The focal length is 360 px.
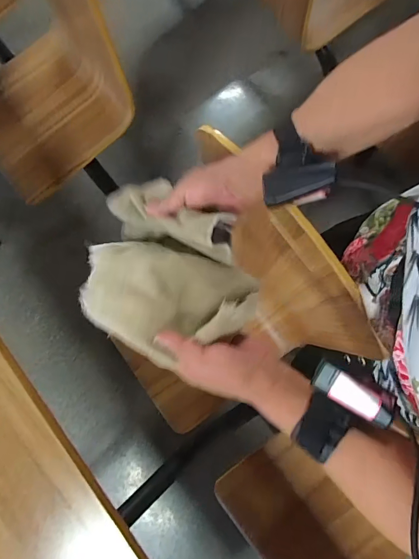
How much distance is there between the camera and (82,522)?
1.734ft

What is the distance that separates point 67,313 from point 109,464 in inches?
22.25

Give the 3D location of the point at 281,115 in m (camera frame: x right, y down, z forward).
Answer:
(0.290, -0.658, 1.431)

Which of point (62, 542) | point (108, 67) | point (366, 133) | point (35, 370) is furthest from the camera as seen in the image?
point (35, 370)

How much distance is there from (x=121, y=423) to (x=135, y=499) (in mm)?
485

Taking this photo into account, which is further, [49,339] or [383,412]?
[49,339]

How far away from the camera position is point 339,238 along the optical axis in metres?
0.727

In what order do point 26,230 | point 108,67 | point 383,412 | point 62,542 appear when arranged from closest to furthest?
point 383,412, point 62,542, point 108,67, point 26,230

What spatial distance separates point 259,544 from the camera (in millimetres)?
836

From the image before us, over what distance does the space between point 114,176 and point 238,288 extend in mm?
1298

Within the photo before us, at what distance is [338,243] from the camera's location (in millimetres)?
722

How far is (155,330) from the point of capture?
0.364 metres

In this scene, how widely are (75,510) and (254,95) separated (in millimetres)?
1445

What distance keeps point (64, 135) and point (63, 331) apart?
0.702 metres

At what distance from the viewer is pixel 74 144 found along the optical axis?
0.983 meters

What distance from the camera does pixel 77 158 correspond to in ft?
3.238

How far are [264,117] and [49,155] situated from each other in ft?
2.827

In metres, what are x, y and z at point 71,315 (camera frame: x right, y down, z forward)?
(-0.534, 0.141, 1.377)

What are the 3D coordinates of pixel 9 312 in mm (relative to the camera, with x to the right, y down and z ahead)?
(-708, 116, 1261)

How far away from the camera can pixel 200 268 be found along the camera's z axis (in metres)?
0.403

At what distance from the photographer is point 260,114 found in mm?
1430

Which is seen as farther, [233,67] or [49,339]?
[233,67]

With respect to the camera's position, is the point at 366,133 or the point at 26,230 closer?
the point at 366,133
